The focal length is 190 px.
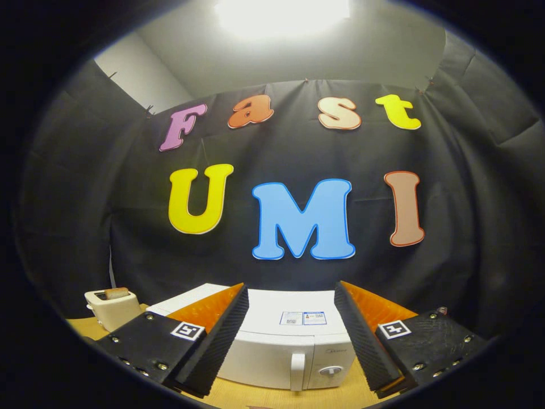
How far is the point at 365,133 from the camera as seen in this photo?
0.594m

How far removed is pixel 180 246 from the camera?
0.634 metres

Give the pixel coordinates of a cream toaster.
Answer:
[112, 307]

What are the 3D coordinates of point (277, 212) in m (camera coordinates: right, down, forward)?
(0.016, 0.029, 0.579)

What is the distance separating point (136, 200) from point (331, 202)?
0.863 meters

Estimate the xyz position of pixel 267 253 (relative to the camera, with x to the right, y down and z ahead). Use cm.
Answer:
(-1.7, 17.4, 55.8)

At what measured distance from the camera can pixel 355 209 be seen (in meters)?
0.525

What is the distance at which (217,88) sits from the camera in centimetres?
183.9

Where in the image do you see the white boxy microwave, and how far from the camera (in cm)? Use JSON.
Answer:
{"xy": [288, 346], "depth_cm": 20.0}

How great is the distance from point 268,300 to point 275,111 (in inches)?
31.45

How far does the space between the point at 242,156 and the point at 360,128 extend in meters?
0.473

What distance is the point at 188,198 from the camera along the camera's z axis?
0.674 metres

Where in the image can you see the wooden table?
(288, 395)

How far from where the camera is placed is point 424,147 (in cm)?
51.8

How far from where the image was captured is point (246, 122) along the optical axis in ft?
2.402

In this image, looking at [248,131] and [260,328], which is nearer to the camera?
[260,328]

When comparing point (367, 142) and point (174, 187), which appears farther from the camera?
point (174, 187)

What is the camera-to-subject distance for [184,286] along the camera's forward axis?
1.972 feet

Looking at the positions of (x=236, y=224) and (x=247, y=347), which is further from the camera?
(x=236, y=224)

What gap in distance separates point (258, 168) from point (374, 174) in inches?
15.66
